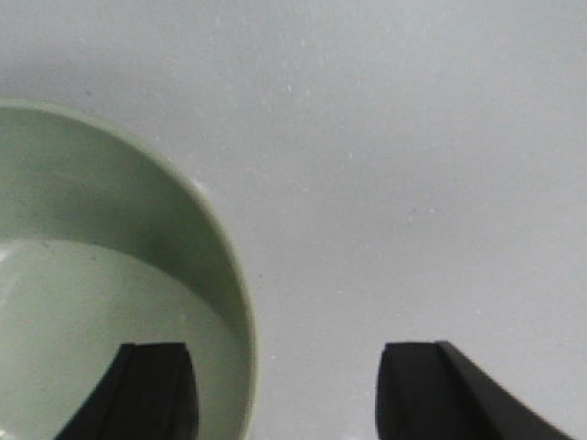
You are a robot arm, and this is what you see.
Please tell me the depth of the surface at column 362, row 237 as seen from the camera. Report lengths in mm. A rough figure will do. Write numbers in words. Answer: two hundred fifteen millimetres
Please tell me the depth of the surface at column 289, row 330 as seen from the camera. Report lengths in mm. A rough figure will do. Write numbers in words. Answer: two hundred fourteen millimetres
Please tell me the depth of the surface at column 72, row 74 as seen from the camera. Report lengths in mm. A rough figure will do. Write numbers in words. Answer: two hundred sixteen millimetres
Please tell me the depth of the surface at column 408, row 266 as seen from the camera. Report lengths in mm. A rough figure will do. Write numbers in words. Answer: two hundred fifteen millimetres
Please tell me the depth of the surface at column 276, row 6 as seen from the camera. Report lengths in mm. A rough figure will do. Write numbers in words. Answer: two hundred seventeen millimetres
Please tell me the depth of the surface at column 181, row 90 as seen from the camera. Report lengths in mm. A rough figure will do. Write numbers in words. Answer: two hundred sixteen millimetres
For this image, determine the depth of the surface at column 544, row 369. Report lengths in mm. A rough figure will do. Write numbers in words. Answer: two hundred fourteen millimetres
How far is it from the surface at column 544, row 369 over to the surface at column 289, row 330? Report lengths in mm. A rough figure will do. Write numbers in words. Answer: eighty-nine millimetres
